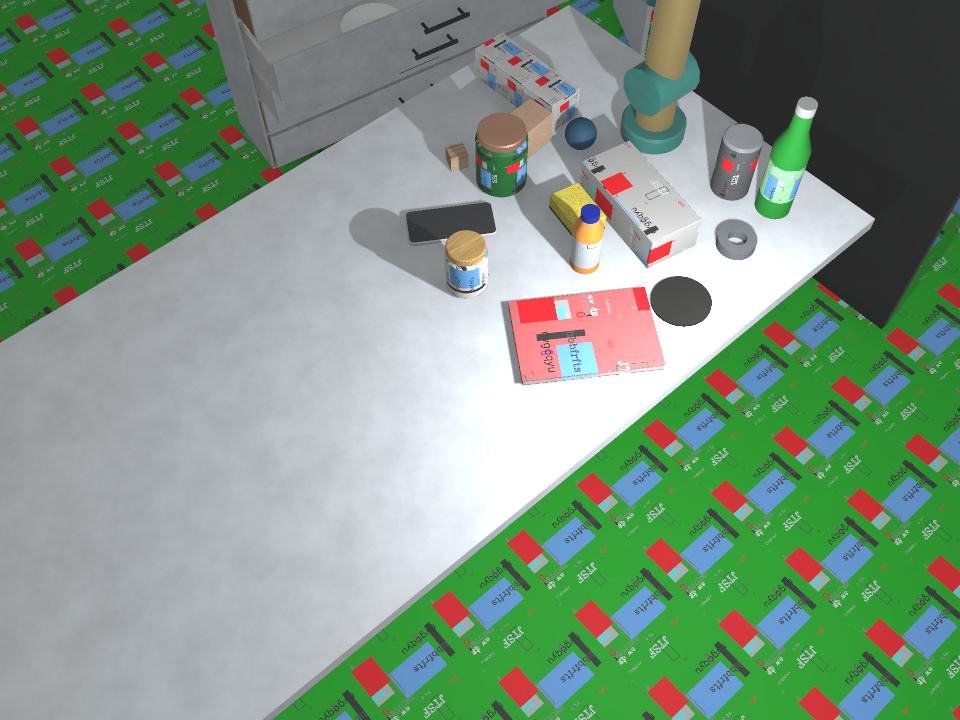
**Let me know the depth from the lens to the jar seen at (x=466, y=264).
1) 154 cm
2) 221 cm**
1)

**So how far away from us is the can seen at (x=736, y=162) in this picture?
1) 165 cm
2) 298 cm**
1)

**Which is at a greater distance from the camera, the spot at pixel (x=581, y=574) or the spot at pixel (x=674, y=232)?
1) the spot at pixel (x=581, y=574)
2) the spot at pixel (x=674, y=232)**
1)

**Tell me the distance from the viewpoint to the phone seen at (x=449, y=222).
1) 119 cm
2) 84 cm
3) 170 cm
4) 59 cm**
3)

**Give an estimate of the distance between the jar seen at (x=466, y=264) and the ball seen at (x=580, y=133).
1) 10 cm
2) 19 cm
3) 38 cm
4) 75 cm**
3)

